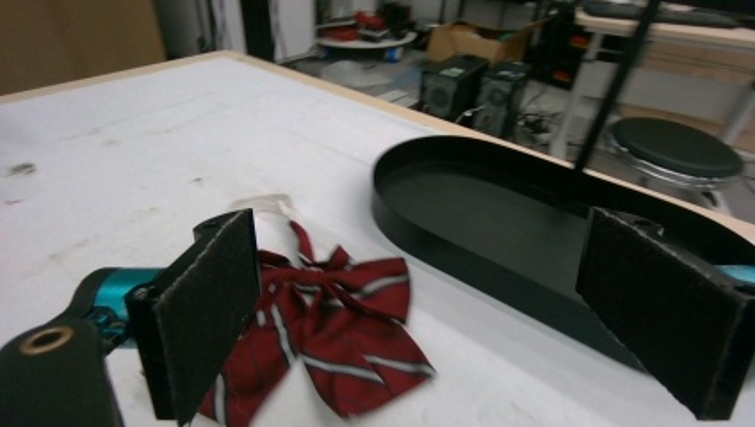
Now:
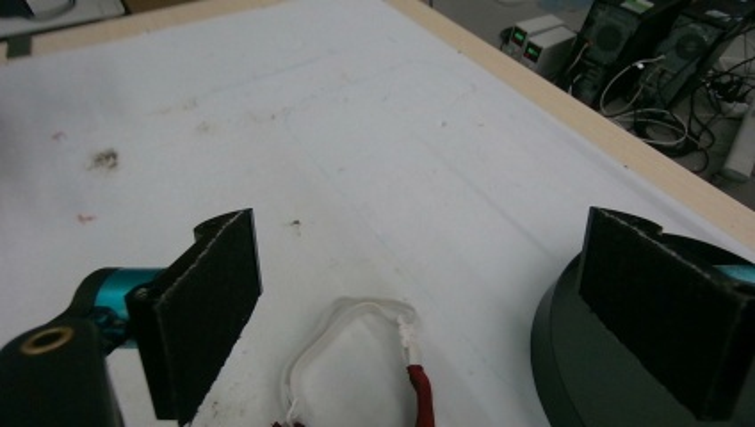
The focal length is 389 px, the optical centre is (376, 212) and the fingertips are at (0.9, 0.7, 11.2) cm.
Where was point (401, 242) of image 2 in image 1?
[277, 176]
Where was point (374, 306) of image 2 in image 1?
[262, 202]
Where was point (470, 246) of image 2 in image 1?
[326, 172]
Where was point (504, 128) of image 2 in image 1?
[342, 117]
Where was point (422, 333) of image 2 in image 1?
[297, 212]
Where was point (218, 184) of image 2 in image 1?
[129, 169]
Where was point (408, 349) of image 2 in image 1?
[287, 215]
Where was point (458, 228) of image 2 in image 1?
[316, 165]
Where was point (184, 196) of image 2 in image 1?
[101, 179]
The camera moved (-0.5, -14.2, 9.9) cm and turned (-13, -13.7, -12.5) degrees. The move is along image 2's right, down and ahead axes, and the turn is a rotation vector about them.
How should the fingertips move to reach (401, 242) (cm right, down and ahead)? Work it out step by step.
Match in image 1: (277, 176)
Lens distortion: small
With the camera's turn undone = (277, 176) rotated by (13, 13.7, 12.5) degrees = (389, 75)
Parallax in y = 75 - 242 = -167 px
Pixels from centre = 75 - 212 = -137 px
Depth = (focal length · move down - pixels from centre · move ahead) / parallax = (389 · (-14.2) - (-137) · 9.9) / (-167) = (-5523.8 - (-1356.3)) / (-167) = -4167.5 / (-167) = 25.0 cm
Right of the camera = (x - centre x) · depth / focal length = (401 - 376) · 25.0 / 389 = 1.6 cm
Down from the camera = (y - centre y) · depth / focal length = (242 - 212) · 25.0 / 389 = 1.9 cm
Offset = (right, down, depth) - fingertips = (1.6, 1.9, 25.0) - (0.9, 0.7, 11.2) = (0.7, 1.2, 13.8) cm
If I closed now, would that point be between the fingertips? no
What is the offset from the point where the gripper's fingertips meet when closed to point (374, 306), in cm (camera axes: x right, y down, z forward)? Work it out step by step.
Match in image 1: (262, 202)
Lens distortion: small
With the camera's turn undone = (262, 202) rotated by (13, 13.7, 12.5) degrees = (370, 99)
Parallax in y = 99 - 306 = -207 px
Pixels from centre = 99 - 212 = -113 px
Depth = (focal length · move down - pixels from centre · move ahead) / parallax = (389 · (-14.2) - (-113) · 9.9) / (-207) = (-5523.8 - (-1118.7)) / (-207) = -4405.1 / (-207) = 21.3 cm
Right of the camera = (x - centre x) · depth / focal length = (374 - 376) · 21.3 / 389 = -0.1 cm
Down from the camera = (y - centre y) · depth / focal length = (306 - 212) · 21.3 / 389 = 5.1 cm
Offset = (right, down, depth) - fingertips = (-0.1, 5.1, 21.3) - (0.9, 0.7, 11.2) = (-1.0, 4.4, 10.1) cm
If I closed now, would that point be between the fingertips? no
